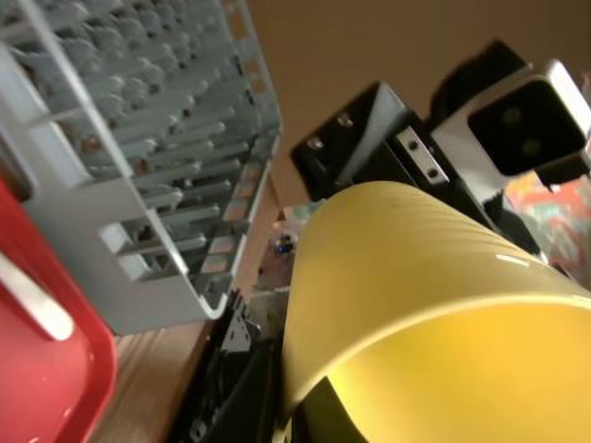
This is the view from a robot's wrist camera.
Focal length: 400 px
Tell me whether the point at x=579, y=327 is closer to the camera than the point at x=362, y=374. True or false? true
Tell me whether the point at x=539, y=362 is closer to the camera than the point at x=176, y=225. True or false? true
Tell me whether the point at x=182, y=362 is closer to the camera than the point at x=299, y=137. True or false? true
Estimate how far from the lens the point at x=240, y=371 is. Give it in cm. roughly 51.4 centimeters
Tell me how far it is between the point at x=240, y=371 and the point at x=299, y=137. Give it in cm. roughly 53.0 centimeters
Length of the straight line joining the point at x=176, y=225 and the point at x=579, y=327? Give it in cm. roughly 40.8 centimeters
